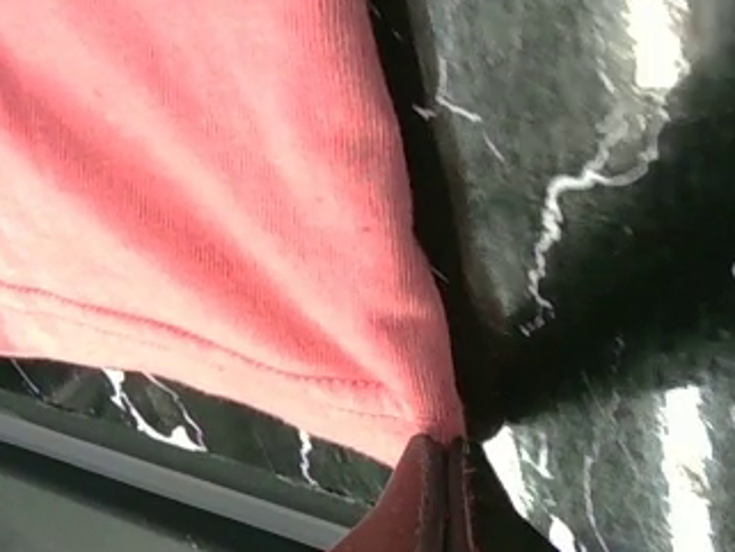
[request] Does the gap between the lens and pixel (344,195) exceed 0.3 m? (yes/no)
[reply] No.
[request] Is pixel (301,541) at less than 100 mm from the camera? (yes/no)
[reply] No.
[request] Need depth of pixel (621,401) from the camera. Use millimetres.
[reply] Roughly 130 mm.
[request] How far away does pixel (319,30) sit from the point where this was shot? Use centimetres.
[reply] 11.4 cm from the camera.
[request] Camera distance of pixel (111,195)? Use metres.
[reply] I'd estimate 0.158 m.
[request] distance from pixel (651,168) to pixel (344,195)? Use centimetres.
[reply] 4.2 cm
